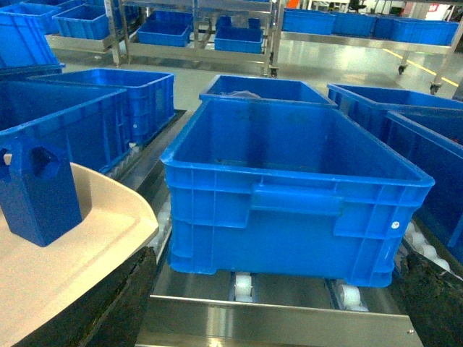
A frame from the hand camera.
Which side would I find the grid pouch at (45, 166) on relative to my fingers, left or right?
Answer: I'd need a view that shows the grid pouch, and this one doesn't.
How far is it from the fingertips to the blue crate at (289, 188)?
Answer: 23.7 cm, roughly.
